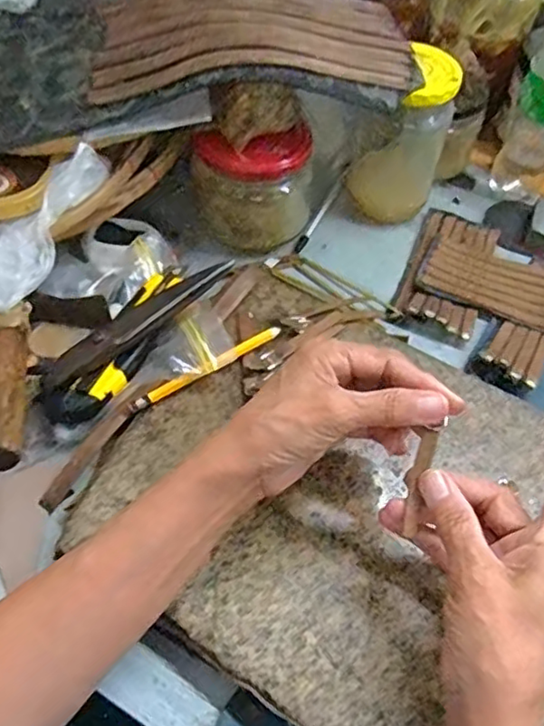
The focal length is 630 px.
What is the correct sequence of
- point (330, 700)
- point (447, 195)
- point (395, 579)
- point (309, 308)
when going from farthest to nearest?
point (447, 195)
point (309, 308)
point (395, 579)
point (330, 700)

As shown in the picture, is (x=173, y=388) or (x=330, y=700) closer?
(x=330, y=700)

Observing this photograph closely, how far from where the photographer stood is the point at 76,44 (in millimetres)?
459

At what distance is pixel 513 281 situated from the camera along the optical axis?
1.711 ft

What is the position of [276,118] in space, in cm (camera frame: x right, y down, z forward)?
(0.4, -17.6, 46.5)

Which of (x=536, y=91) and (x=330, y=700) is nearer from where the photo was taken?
(x=330, y=700)

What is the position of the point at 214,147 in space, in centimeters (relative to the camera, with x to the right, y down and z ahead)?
(-4.3, -16.1, 48.3)

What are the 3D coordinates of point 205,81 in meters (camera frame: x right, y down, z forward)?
(-0.043, -0.185, 0.429)

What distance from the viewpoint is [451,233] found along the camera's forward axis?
557 millimetres

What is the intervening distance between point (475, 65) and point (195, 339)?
34.0 cm

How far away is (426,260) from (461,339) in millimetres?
84

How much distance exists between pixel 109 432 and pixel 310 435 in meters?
0.156

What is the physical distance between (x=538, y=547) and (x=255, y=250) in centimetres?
32.9

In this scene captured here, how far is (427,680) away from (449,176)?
0.451 m

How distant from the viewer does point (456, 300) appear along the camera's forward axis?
20.07 inches

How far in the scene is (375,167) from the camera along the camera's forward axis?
53.5cm

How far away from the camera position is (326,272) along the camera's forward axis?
539mm

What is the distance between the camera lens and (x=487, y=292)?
51.3 cm

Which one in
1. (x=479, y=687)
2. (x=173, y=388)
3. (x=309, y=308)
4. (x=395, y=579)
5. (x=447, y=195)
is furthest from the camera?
(x=447, y=195)

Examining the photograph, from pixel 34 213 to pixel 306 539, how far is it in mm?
281

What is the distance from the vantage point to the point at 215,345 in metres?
0.451

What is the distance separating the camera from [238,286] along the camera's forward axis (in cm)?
47.7

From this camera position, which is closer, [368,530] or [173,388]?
[368,530]
